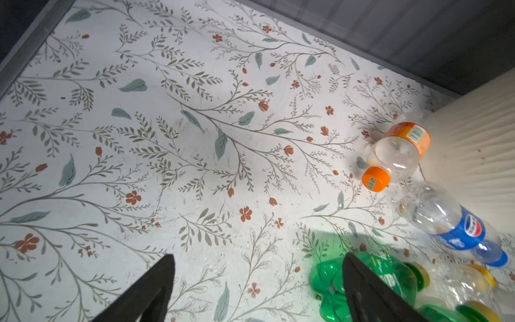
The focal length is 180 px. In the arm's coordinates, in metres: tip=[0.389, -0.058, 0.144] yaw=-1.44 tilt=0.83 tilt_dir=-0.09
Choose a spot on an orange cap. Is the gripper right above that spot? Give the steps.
Orange cap: pixel (376, 177)
Where the gripper would land: (229, 245)
Offset right in the image ≈ 0.188 m
Offset up in the image ≈ 0.077 m
Image right, in the arm's axes = (cos(yaw), sin(yaw)) = (cos(-1.44), sin(-1.44)) = (0.130, -0.991)
Image up, in the arm's axes = (-sin(yaw), cos(yaw)) = (0.991, 0.130)
Move = offset right × image right + offset up × image up = 0.188 × (0.130, -0.991) + 0.077 × (0.991, 0.130) = (0.101, -0.176) m
Target = tip + move = (0.389, -0.058) + (0.101, -0.176) = (0.490, -0.234) m
Length of the move = √(0.101² + (-0.176)²) = 0.203 m
Lined up (within 0.02 m)? 0.203 ≥ 0.02, so no
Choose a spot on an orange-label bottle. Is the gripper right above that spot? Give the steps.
Orange-label bottle: pixel (410, 131)
Where the gripper would land: (229, 245)
Offset right in the image ≈ 0.248 m
Offset up in the image ≈ 0.141 m
Image right, in the arm's axes = (cos(yaw), sin(yaw)) = (cos(-1.44), sin(-1.44)) = (0.130, -0.991)
Image up, in the arm's axes = (-sin(yaw), cos(yaw)) = (0.991, 0.130)
Move = offset right × image right + offset up × image up = 0.248 × (0.130, -0.991) + 0.141 × (0.991, 0.130) = (0.172, -0.227) m
Target = tip + move = (0.389, -0.058) + (0.172, -0.227) = (0.561, -0.285) m
Length of the move = √(0.172² + (-0.227)²) = 0.285 m
Lined up (within 0.02 m)? 0.285 ≥ 0.02, so no
